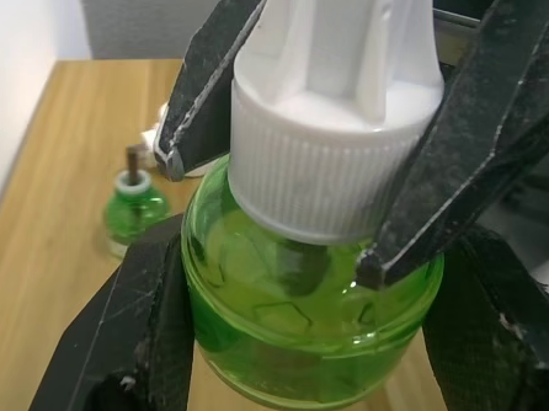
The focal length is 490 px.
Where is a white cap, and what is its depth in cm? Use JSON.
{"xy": [339, 87], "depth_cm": 5.5}
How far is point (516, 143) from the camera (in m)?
0.060
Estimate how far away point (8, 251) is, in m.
0.311
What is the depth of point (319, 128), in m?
0.053
